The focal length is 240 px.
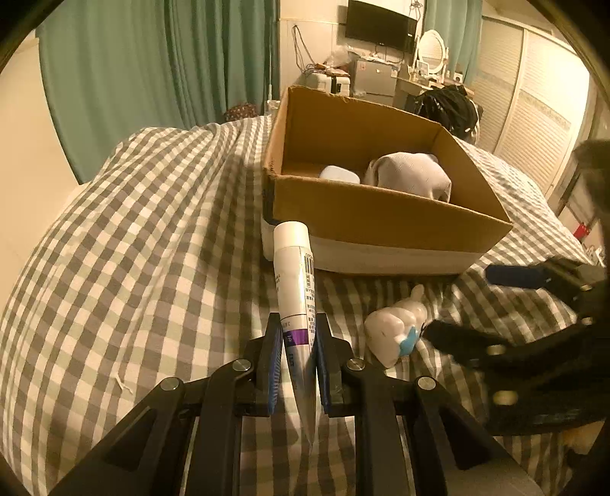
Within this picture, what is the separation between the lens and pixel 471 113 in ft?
2.951

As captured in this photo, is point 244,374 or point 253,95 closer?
point 244,374

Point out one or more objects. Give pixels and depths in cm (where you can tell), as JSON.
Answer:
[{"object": "tube", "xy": [295, 282], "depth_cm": 10.9}, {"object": "white toy", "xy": [397, 327], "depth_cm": 16.3}, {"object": "checked bedspread", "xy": [152, 247], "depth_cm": 16.0}, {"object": "box", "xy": [381, 218], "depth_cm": 14.0}, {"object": "grey cloth", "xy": [410, 176], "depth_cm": 19.3}, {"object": "pale case", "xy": [339, 176]}]

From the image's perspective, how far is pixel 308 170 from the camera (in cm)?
29.3

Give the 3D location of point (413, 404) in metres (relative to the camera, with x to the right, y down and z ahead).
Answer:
(0.039, 0.047, 0.060)

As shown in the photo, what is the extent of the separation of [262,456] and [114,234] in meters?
0.178

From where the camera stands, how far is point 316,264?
18.4cm

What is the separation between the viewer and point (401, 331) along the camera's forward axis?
0.162 meters

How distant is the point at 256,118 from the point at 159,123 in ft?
4.141

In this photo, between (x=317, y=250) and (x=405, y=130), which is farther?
(x=405, y=130)

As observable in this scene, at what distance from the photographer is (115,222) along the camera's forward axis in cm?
14.2

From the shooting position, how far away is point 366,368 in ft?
0.247

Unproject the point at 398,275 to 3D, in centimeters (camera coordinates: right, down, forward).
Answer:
(9.4, 1.3, 20.2)

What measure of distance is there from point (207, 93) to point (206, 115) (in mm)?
229

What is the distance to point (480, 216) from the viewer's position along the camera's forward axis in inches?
5.27

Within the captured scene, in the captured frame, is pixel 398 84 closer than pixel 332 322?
No

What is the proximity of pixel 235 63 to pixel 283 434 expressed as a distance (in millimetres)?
2355

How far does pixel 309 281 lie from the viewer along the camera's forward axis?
0.368ft
